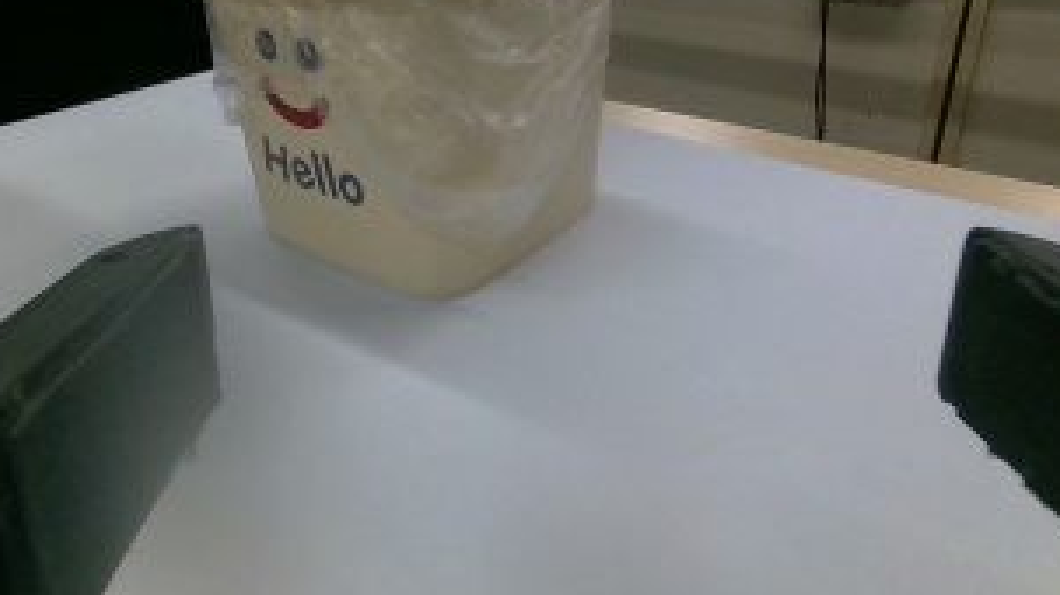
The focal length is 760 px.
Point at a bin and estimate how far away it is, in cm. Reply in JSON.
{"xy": [414, 134], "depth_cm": 30.0}
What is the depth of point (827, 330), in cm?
30.2
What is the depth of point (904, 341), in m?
0.29
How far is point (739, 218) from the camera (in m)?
0.39
